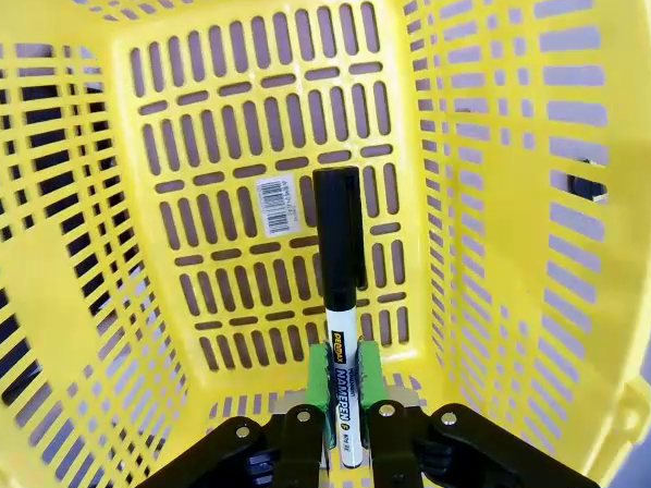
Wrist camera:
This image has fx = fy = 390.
Q: distance between the small white label near (278, 206) and the surface at (50, 111) in inches?
=> They're about 6.0 in apart.
How far off is the surface at (464, 434) from the black-and-white marker near (340, 264) in inches?
=> About 2.6 in apart.
Guess how far the surface at (464, 434) is from the lens. (Unit: inches)
=> 3.5 in from the camera.
What depth would a depth sensor at the camera report for the black-and-white marker near (340, 264) in inches?
=> 5.1 in, roughly.
is the surface at (383, 411) further away than 1.8 in from cam
=> yes
